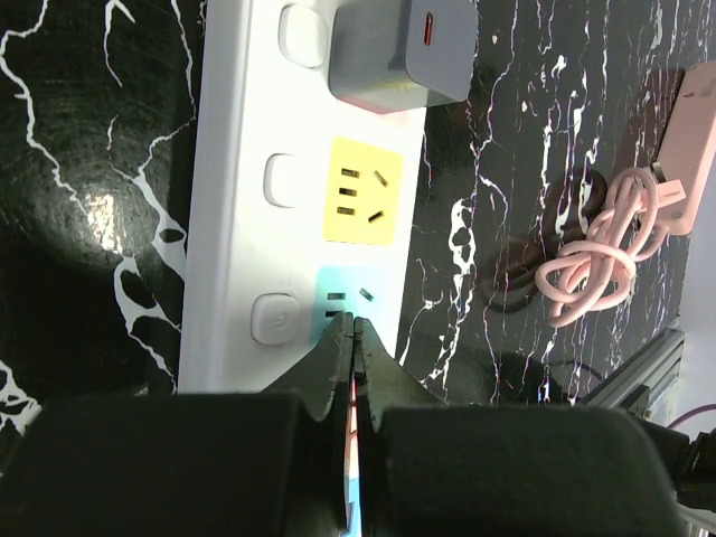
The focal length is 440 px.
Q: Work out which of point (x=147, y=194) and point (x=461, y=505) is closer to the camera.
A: Point (x=461, y=505) is the nearer one.
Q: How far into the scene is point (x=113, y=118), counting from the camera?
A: It's roughly 0.123 m from the lens.
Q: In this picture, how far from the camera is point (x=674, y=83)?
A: 0.468 m, roughly.
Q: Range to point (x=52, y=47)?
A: Around 0.111 m.
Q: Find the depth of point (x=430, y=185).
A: Estimated at 0.220 m.
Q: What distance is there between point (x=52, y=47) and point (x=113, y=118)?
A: Around 0.020 m, point to point.
